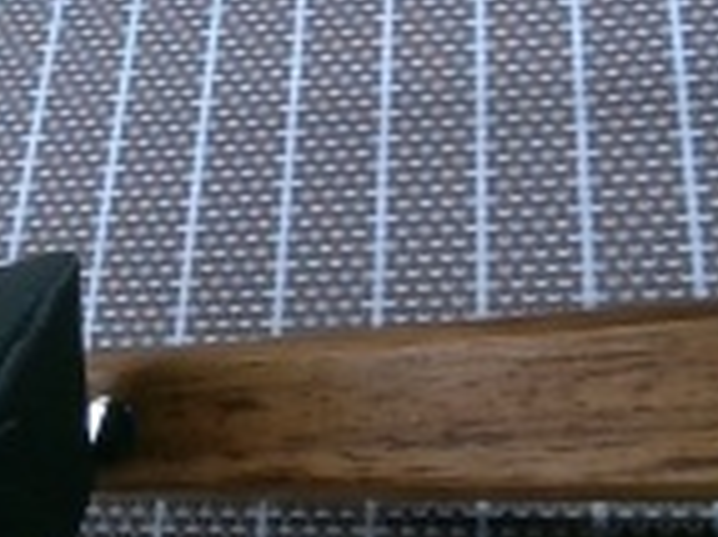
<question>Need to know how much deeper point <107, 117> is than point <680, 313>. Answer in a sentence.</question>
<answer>The additional distance from the camera to point <107, 117>, beyond point <680, 313>, is 6.7 cm.</answer>
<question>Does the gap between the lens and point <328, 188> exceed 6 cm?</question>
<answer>yes</answer>
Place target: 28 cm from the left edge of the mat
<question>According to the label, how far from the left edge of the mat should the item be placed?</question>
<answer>28 cm</answer>
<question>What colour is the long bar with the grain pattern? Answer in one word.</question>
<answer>Brown</answer>
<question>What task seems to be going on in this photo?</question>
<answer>The gripper seems to be reaching for or handling a long wooden item on a woven mat.</answer>
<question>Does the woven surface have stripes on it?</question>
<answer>Yes, the woven surface has pale stripes running across it.</answer>
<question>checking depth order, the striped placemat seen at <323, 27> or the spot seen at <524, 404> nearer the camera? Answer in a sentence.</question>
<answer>In the comparison between the striped placemat seen at <323, 27> and the spot seen at <524, 404>, the closer to the camera is the spot seen at <524, 404>.</answer>
